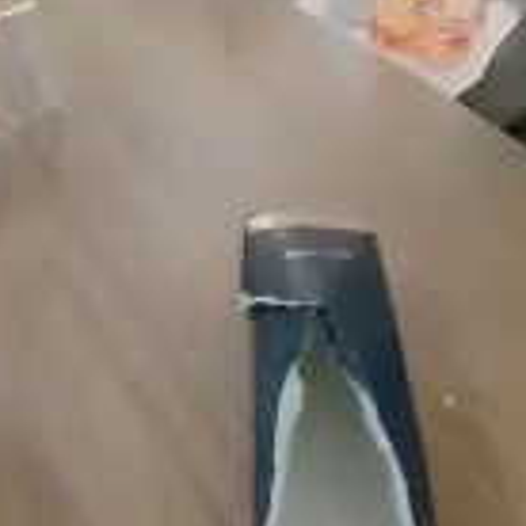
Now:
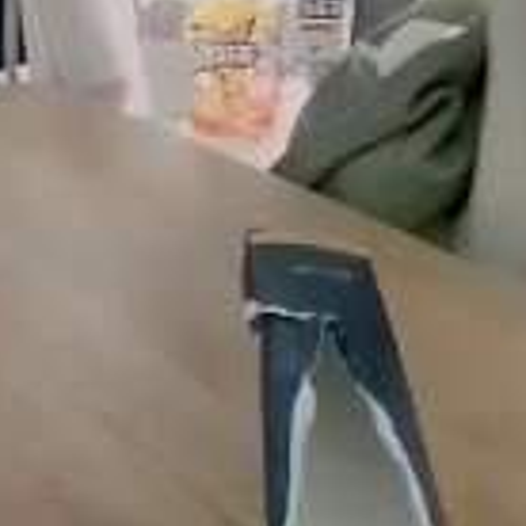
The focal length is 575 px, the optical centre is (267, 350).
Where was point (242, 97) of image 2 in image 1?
[437, 9]
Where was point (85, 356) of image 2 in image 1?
[149, 296]
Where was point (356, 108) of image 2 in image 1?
out of view
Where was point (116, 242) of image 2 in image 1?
[236, 150]
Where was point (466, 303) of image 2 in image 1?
out of view
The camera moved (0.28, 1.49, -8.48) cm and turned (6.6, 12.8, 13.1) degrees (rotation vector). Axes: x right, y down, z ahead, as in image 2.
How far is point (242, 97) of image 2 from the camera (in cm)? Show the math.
In image 1: (437, 9)
Lens distortion: too large to triangulate
Depth ≈ 54.5 cm
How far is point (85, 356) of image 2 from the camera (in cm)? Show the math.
In image 1: (149, 296)
Lens distortion: small
With the camera's turn undone = (149, 296) rotated by (-6.6, -12.8, -13.1) degrees = (5, 406)
Shift in x = 5 - 85 = -80 px
Pixels from centre = 5 - 267 = -262 px
Depth = (focal length × move right - pixels from centre × move ahead) / shift = (575 × 0.28 - (-262) × (-8.48)) / (-80) = (161 - 2221.76) / (-80) = -2060.76 / (-80) = 25.8 cm
